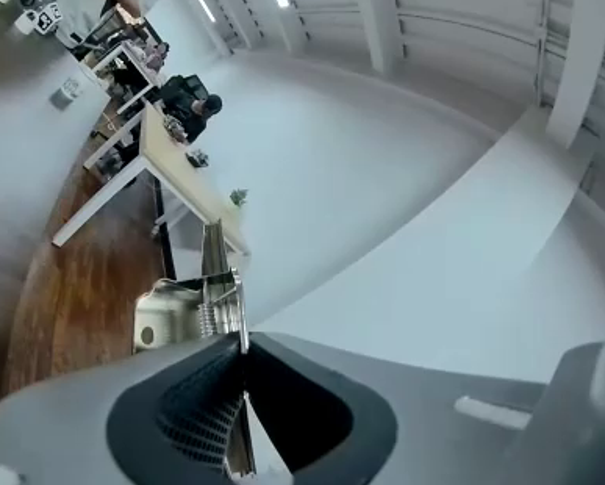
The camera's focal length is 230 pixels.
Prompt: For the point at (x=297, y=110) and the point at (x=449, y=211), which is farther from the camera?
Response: the point at (x=297, y=110)

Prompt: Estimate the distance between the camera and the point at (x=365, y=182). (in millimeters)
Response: 1667 mm

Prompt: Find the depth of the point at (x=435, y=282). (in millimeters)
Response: 1017 mm

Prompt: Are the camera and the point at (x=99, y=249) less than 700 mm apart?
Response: no

